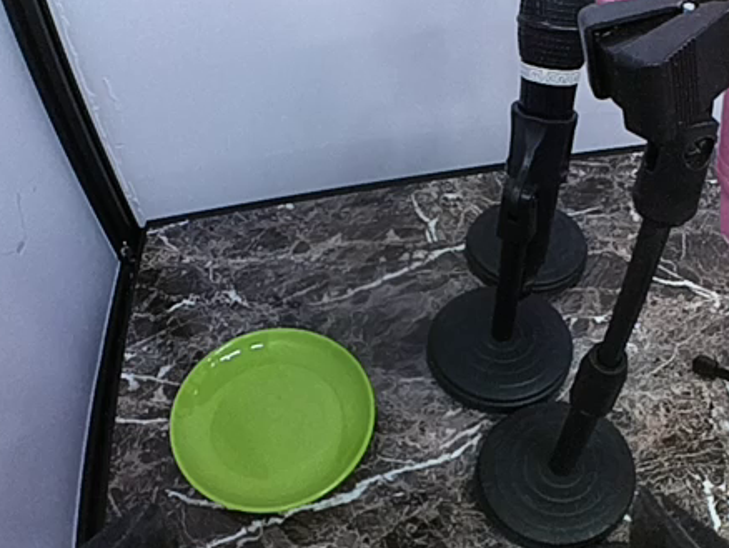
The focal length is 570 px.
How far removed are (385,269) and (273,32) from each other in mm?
236

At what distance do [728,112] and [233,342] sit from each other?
376 millimetres

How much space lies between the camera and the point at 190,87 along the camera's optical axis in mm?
508

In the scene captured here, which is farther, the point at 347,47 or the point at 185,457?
the point at 347,47

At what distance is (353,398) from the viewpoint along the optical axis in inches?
15.95

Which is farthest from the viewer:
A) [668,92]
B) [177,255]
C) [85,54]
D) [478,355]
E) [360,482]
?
[177,255]

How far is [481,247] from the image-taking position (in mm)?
488

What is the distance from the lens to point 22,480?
1.121ft

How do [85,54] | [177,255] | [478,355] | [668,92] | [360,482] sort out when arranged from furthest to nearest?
[177,255] → [85,54] → [478,355] → [360,482] → [668,92]

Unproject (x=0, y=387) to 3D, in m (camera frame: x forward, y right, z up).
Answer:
(0.346, -0.259, -0.084)

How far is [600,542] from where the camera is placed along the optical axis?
31.5cm

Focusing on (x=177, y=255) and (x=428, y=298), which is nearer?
(x=428, y=298)

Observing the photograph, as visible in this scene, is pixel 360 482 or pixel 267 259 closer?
pixel 360 482

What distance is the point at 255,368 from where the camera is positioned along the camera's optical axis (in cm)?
43.4

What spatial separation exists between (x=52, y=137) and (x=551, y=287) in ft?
1.553

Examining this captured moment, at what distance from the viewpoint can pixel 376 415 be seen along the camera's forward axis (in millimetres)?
407

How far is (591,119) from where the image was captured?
1.897ft

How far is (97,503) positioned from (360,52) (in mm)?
448

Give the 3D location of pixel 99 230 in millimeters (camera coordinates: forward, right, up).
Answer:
(561, -282, 43)

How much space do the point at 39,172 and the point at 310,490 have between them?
354mm

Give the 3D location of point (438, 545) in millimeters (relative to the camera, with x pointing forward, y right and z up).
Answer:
(336, 46, -174)

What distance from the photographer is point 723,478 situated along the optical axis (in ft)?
1.082

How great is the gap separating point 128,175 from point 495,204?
379 mm
